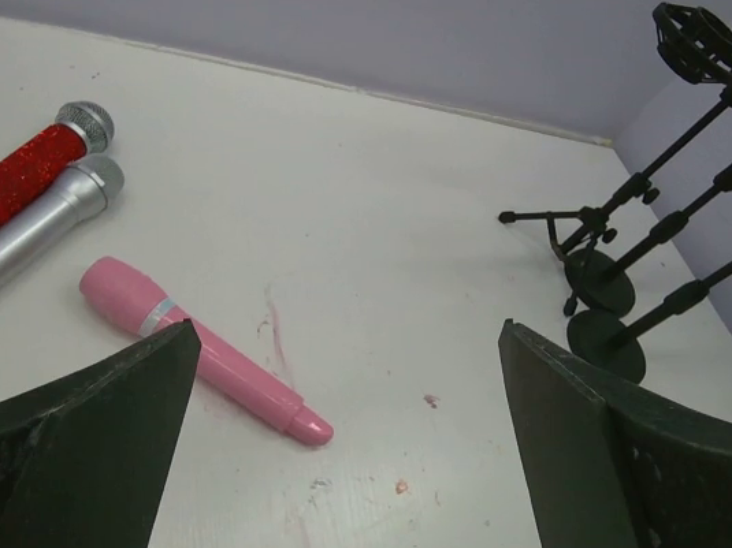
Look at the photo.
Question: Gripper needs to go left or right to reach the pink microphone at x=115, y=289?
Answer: Left

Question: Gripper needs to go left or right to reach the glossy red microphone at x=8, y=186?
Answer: Left

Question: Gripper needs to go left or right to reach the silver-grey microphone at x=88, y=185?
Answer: Left

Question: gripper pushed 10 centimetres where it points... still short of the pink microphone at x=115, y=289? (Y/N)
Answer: Y

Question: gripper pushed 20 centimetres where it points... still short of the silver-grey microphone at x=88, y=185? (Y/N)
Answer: Y

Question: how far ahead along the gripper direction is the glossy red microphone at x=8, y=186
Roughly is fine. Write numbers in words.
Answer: Twenty-four centimetres

